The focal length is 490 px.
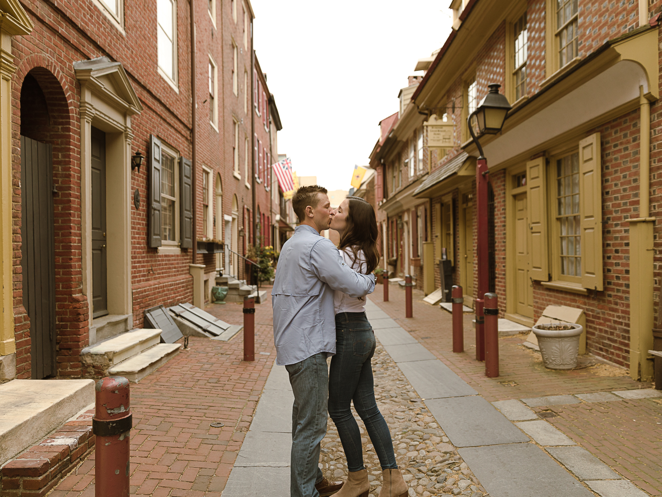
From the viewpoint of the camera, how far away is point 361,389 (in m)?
2.85

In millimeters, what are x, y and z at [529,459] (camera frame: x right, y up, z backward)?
(1385, -1470, -3440)

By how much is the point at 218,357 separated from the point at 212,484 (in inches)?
144

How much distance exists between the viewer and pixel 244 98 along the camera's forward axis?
1910cm

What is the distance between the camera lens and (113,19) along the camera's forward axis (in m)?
6.40

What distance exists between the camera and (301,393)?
8.36ft

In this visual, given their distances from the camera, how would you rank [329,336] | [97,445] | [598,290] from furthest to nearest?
[598,290], [329,336], [97,445]

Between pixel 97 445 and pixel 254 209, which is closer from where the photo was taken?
pixel 97 445

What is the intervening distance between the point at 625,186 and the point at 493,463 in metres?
3.84

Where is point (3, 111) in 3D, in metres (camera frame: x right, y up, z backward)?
(-2.73, 1.14, -3.98)

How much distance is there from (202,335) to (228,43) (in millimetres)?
11413

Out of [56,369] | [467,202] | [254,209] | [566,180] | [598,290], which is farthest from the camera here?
[254,209]

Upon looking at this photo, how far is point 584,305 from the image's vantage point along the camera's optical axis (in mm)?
6593

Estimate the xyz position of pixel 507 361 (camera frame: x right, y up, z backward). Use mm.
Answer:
(2298, -1463, -6398)

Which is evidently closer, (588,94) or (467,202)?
(588,94)

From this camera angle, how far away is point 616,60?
5135 mm

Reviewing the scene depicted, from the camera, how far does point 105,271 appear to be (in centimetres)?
657

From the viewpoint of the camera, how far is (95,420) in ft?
6.38

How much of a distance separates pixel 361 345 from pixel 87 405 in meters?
2.63

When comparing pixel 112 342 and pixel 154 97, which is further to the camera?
pixel 154 97

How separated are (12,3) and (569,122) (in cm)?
639

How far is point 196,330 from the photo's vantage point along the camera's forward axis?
26.4 ft

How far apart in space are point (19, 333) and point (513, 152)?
7658 millimetres
